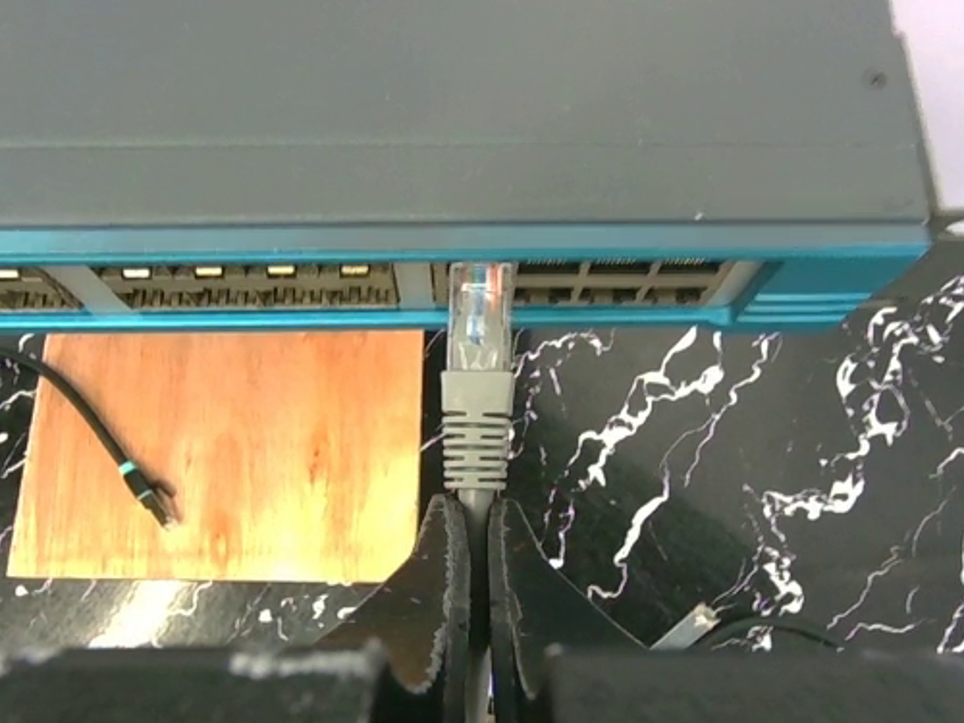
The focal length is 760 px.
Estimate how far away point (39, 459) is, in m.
0.42
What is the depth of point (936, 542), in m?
0.45
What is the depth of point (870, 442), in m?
0.47
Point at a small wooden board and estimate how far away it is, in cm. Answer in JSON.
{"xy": [282, 436], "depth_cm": 43.4}
